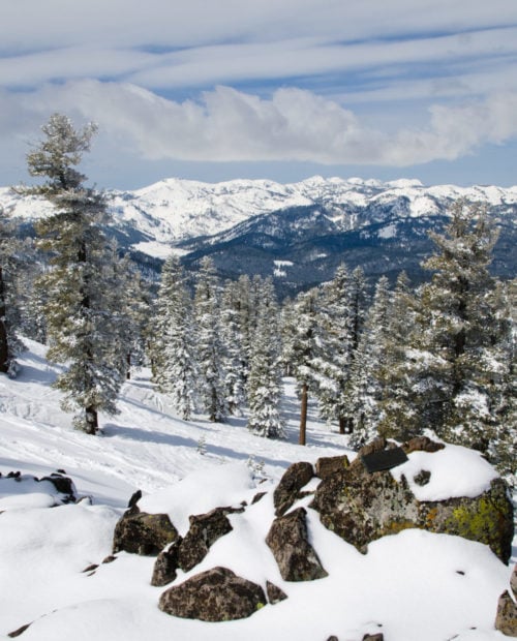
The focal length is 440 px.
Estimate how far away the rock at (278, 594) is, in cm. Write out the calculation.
Edge pixels: (271, 582), (271, 604)
Actual size ≈ 29.1 cm
Size in the image = 604 - 582 = 22 px
Depth = focal length × actual size / size in the image = 440 × 29.1 / 22 = 582.0 cm
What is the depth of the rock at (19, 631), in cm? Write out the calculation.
Edge pixels: (7, 637), (31, 624)
Actual size ≈ 32.6 cm
Size in the image = √((31 - 7)² + (637 - 624)²) = 27 px
Depth = focal length × actual size / size in the image = 440 × 32.6 / 27 = 531.3 cm
